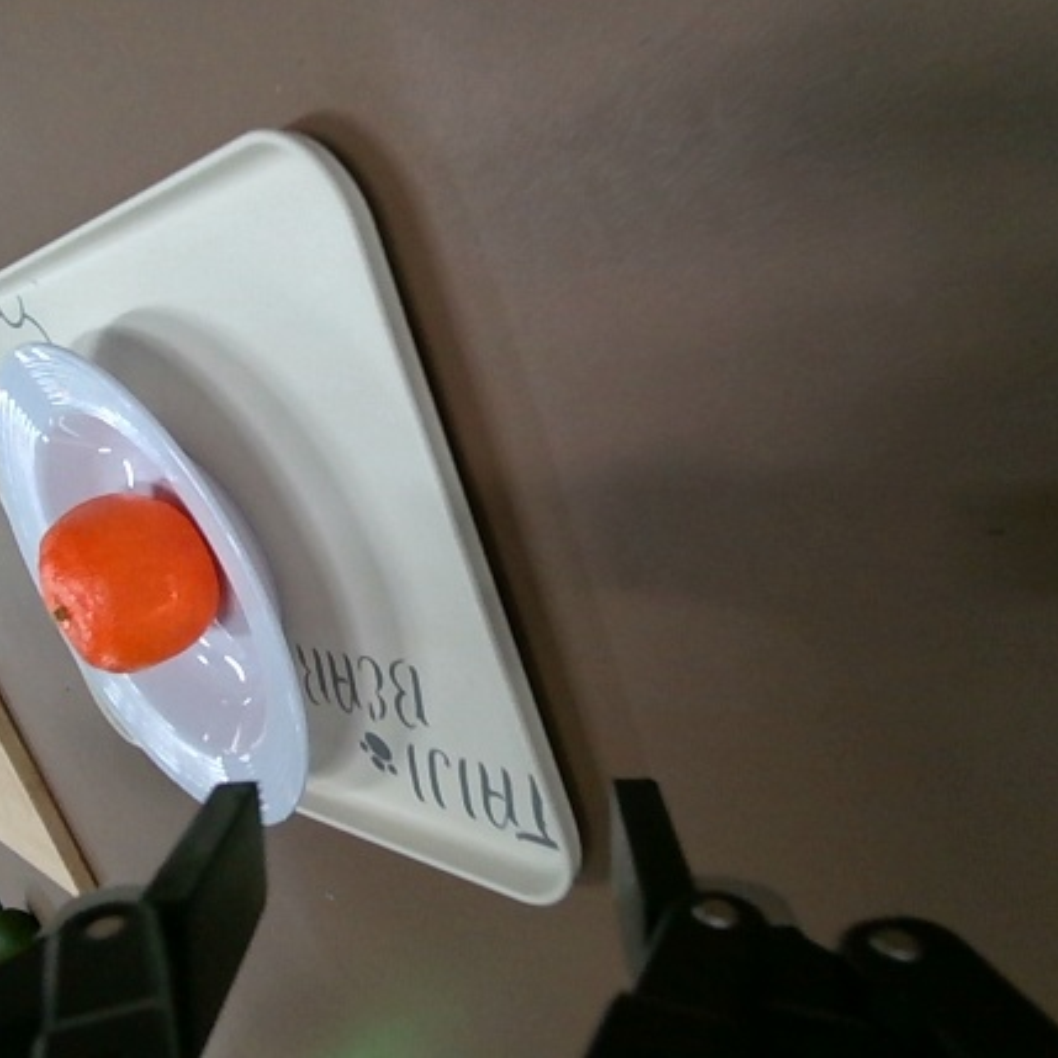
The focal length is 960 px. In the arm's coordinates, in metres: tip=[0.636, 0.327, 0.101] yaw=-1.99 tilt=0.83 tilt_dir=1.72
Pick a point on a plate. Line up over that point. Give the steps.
Plate: at (75, 418)
Where the gripper would land: (736, 558)
Error right in the image ≈ -0.298 m
Error up in the image ≈ -0.051 m, after correcting for the viewing angle (in raw pixels, the point is above the landing spot)
Image right, in the arm's axes = (cos(yaw), sin(yaw)) = (cos(-1.99), sin(-1.99)) = (-0.407, -0.913)
Image up, in the arm's axes = (-sin(yaw), cos(yaw)) = (0.913, -0.407)
Move = error right × image right + error up × image up = -0.298 × (-0.407, -0.913) + (-0.051) × (0.913, -0.407) = (0.075, 0.293) m
New position = tip + move = (0.636, 0.327) + (0.075, 0.293) = (0.711, 0.620) m
Length of the move = √(0.075² + 0.293²) = 0.302 m
Already lined up (within 0.02 m)? 0.302 ≥ 0.02, so no
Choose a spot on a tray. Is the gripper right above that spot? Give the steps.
Tray: at (324, 366)
Where the gripper would land: (736, 558)
Error right in the image ≈ -0.142 m
Error up in the image ≈ 0.012 m
Image right, in the arm's axes = (cos(yaw), sin(yaw)) = (cos(-1.99), sin(-1.99)) = (-0.407, -0.913)
Image up, in the arm's axes = (-sin(yaw), cos(yaw)) = (0.913, -0.407)
Move = error right × image right + error up × image up = -0.142 × (-0.407, -0.913) + 0.012 × (0.913, -0.407) = (0.069, 0.125) m
New position = tip + move = (0.636, 0.327) + (0.069, 0.125) = (0.705, 0.452) m
Length of the move = √(0.069² + 0.125²) = 0.143 m
Lined up (within 0.02 m)? 0.143 ≥ 0.02, so no
